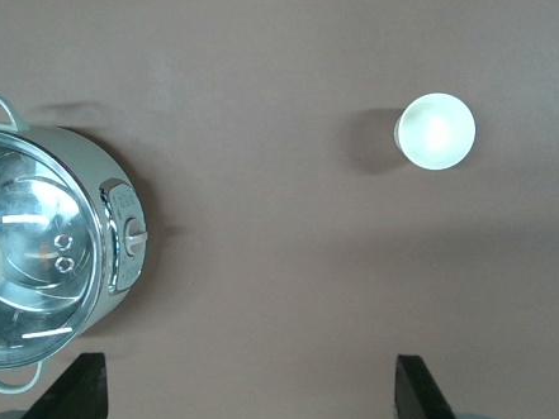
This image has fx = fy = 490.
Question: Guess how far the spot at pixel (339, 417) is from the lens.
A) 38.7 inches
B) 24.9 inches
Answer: B)

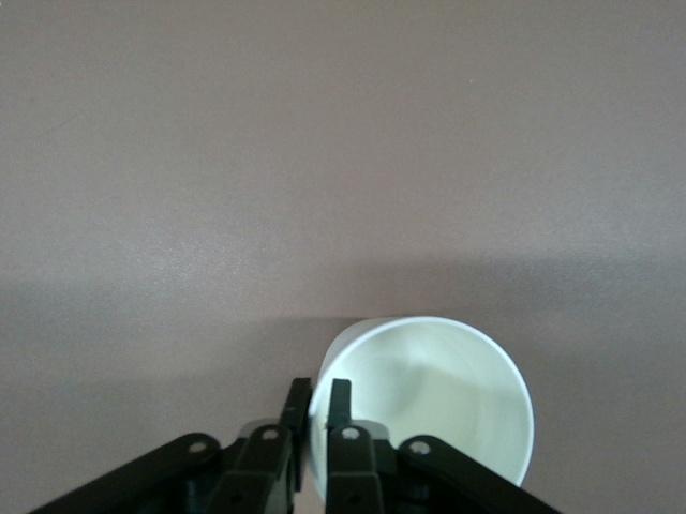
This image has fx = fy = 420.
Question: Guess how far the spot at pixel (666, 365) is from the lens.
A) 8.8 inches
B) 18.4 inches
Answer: A)

